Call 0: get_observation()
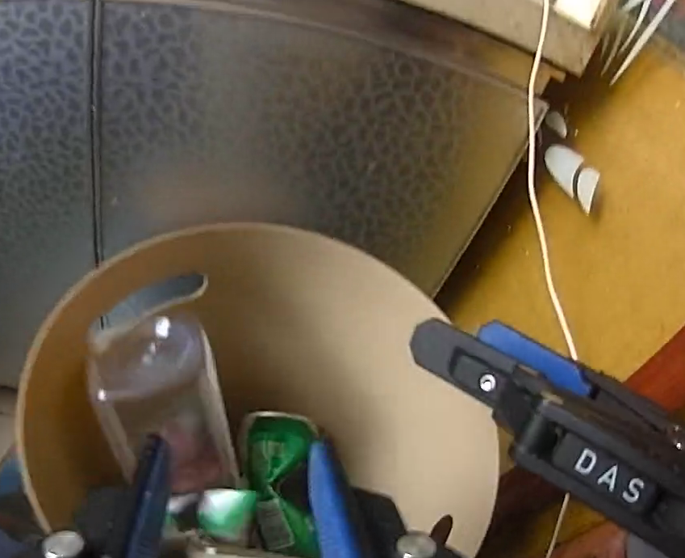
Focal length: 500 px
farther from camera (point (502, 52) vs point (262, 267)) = point (502, 52)
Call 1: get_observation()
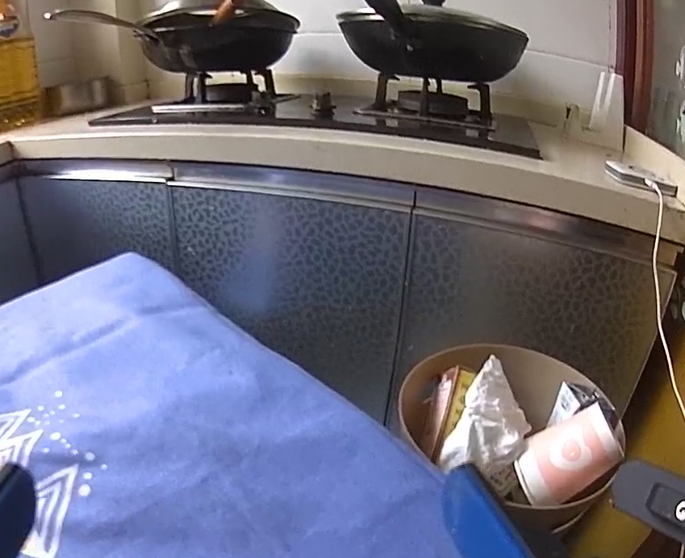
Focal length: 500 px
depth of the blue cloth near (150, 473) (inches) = 11
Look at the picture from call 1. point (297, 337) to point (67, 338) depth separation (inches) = 16
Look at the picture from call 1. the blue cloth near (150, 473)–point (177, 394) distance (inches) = 3
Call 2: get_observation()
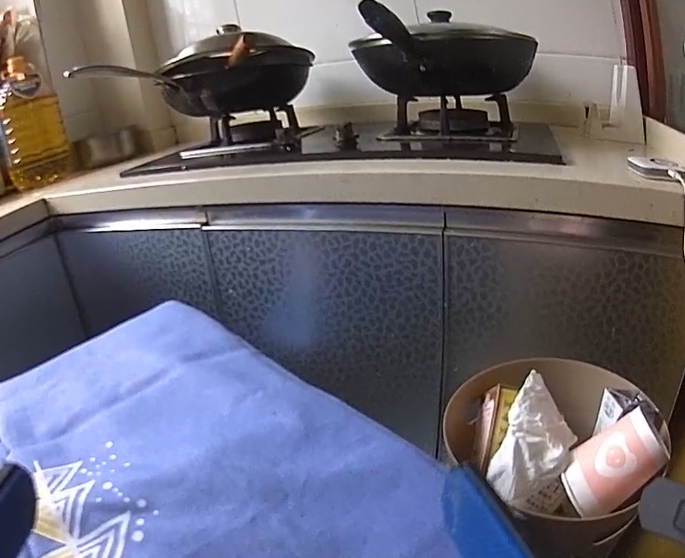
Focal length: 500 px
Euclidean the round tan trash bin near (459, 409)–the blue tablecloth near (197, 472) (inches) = 10
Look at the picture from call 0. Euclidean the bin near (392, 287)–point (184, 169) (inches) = 9
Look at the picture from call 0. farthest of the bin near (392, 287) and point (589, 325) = point (589, 325)
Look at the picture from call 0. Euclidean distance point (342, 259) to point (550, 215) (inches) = 10
